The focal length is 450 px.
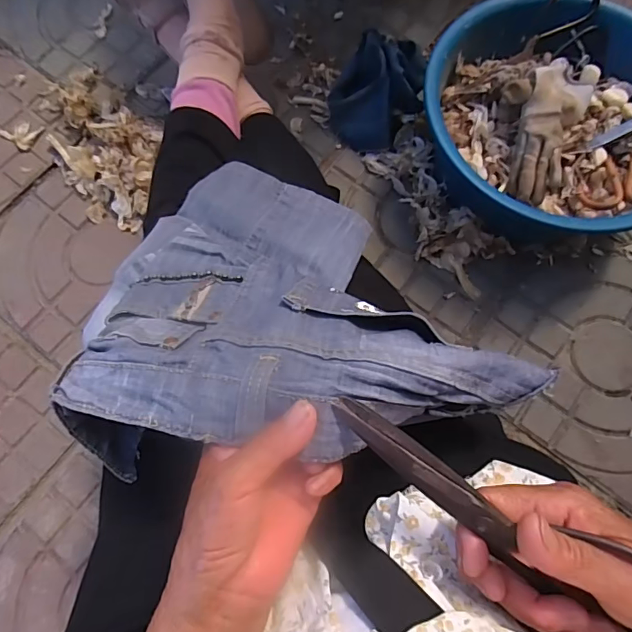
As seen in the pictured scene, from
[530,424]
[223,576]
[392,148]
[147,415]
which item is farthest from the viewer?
[392,148]

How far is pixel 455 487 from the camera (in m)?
0.232

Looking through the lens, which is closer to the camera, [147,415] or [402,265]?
[147,415]

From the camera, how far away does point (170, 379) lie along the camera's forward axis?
264 mm

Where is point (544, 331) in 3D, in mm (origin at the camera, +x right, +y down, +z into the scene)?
(302, 21, 603)

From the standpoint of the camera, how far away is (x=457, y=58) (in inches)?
23.34

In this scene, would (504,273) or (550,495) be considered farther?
(504,273)

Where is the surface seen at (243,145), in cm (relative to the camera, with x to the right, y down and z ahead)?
(-8.6, -20.1, 53.4)

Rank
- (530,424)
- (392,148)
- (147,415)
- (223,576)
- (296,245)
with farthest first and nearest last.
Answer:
(392,148)
(530,424)
(296,245)
(147,415)
(223,576)

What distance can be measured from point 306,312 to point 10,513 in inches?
20.30

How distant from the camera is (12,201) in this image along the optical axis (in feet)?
2.171

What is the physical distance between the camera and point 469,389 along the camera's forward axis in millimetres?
271

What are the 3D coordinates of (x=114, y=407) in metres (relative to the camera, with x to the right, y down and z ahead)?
(-0.117, 0.053, 0.265)

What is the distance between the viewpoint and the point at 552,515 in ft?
0.759

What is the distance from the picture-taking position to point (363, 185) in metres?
0.663

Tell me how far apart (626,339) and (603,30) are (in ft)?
1.329

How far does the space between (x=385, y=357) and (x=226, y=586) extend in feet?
0.459

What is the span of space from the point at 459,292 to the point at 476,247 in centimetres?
6.4

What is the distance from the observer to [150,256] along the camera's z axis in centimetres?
38.5

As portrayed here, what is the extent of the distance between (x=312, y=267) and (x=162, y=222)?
0.144 m

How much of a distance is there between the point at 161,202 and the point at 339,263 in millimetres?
193

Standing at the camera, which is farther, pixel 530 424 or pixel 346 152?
pixel 346 152

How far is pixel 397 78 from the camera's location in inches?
23.74
